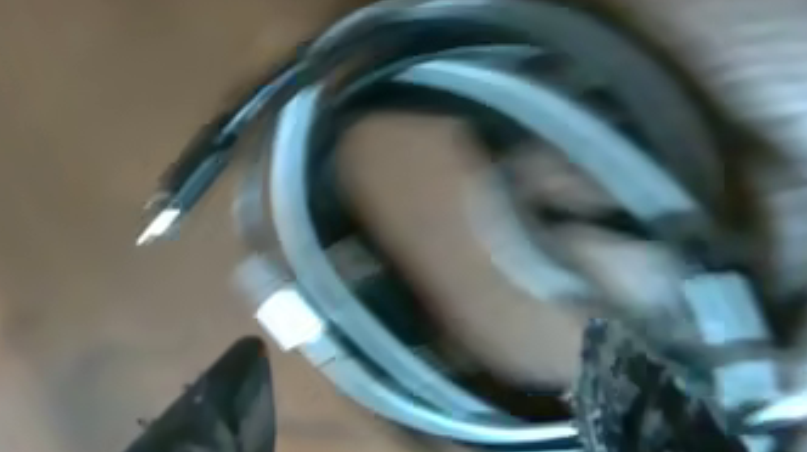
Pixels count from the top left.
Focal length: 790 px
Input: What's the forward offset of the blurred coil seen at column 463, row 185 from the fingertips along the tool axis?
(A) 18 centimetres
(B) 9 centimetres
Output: (B)
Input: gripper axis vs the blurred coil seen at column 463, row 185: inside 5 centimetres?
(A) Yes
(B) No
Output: (A)
